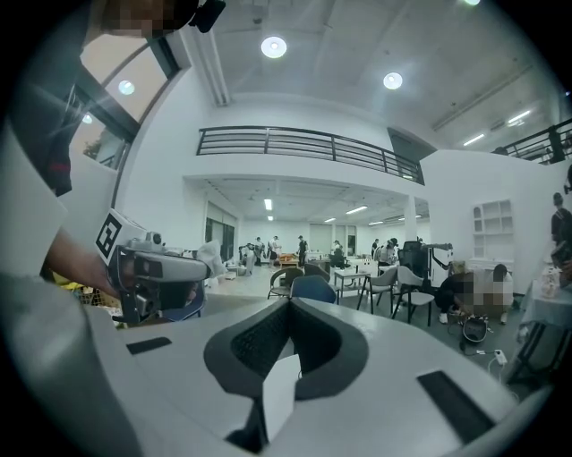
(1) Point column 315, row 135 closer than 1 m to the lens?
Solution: nope
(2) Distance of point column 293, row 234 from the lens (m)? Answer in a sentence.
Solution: Seen from the camera, point column 293, row 234 lies at a depth of 6.33 m.
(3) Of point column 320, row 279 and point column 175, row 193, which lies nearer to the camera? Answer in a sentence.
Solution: From the camera's viewpoint, the closer of point column 320, row 279 and point column 175, row 193 is point column 320, row 279.
